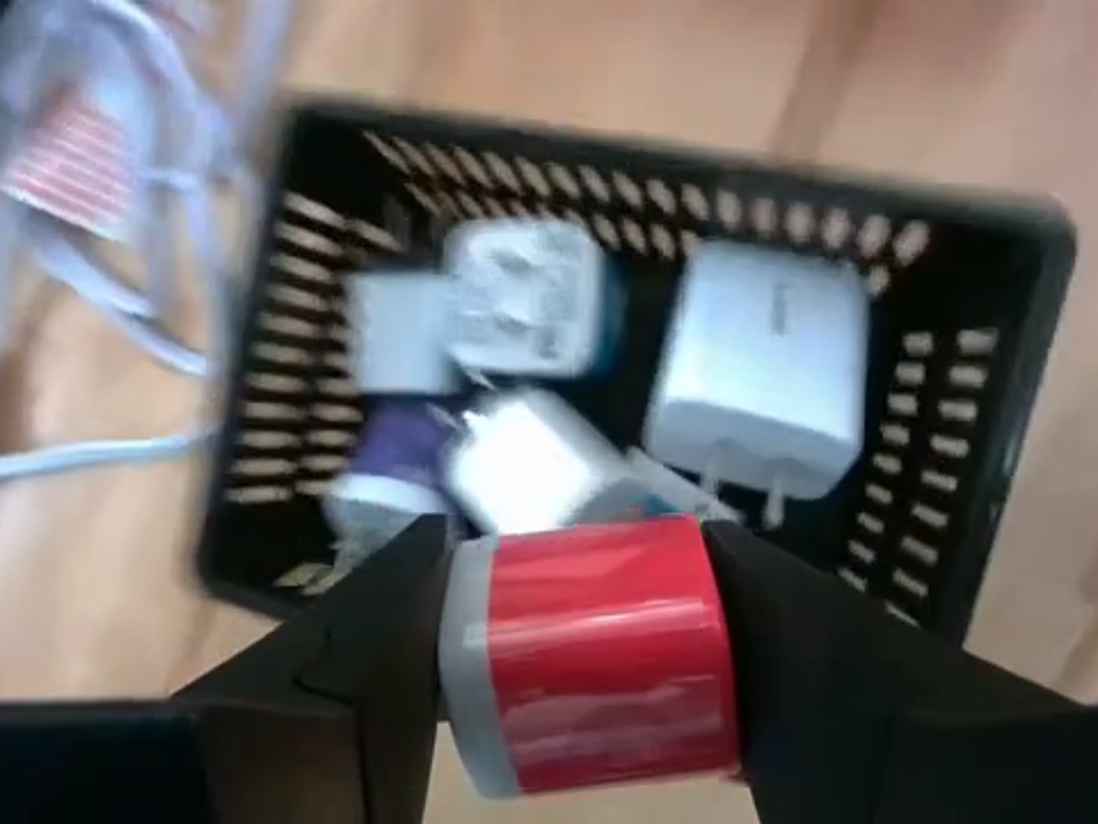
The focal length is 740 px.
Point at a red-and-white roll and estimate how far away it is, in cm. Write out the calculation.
Location: (582, 642)
Opposite edges: (443, 673), (729, 639)
Size in pixels = sqrt((729 - 443)**2 + (673 - 639)**2) = 288 px
Real size ~ 3.2 cm
Distance = focal length * real size / size in pixels = 740 * 3.2 / 288 = 8.2 cm
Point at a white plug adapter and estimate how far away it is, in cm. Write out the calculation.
Location: (756, 415)
Opposite edges: (741, 483), (797, 257)
Size in pixels = sqrt((797 - 741)**2 + (483 - 257)**2) = 233 px
Real size ~ 5.4 cm
Distance = focal length * real size / size in pixels = 740 * 5.4 / 233 = 17.2 cm
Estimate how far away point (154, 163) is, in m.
0.249
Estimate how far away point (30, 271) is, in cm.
26.0
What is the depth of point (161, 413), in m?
0.262
